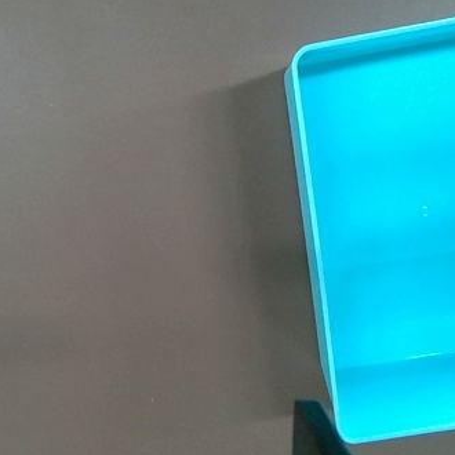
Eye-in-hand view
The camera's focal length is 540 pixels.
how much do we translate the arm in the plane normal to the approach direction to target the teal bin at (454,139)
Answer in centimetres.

Right by 26.4 centimeters and up by 9.4 centimeters

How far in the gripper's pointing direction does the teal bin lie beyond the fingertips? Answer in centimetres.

Approximately 32.5 centimeters

